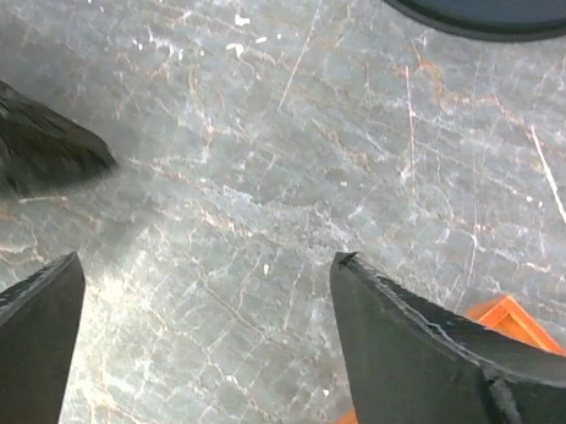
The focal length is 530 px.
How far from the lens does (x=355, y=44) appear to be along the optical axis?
37.9 cm

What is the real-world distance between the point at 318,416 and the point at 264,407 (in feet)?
0.10

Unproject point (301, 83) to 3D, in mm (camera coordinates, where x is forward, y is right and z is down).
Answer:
(369, 12, -89)

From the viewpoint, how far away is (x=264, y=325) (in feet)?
1.05

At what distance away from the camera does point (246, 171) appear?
1.143 ft

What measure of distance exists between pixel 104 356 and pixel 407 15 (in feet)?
1.01

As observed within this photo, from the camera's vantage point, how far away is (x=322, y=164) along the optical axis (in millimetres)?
352

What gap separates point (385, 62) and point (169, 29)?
0.512 feet

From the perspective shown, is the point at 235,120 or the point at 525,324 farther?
the point at 235,120

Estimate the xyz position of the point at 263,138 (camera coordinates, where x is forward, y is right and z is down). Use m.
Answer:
(0.356, -0.014, -0.049)

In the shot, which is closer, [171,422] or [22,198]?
[171,422]

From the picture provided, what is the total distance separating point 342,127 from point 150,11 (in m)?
0.17

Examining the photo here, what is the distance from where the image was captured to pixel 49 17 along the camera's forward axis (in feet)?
1.24

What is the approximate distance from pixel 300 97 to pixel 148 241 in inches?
5.59

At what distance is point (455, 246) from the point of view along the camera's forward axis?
0.34 metres

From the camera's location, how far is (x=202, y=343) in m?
0.32

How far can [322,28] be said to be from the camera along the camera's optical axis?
1.254 ft

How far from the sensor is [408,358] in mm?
96

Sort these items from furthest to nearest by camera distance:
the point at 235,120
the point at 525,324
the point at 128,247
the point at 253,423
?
the point at 235,120 → the point at 128,247 → the point at 253,423 → the point at 525,324

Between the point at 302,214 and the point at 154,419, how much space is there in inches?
6.02

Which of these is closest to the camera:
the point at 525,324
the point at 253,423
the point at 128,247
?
the point at 525,324

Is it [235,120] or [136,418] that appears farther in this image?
[235,120]

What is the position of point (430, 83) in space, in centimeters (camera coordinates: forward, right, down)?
(37.2, 9.8, -8.7)
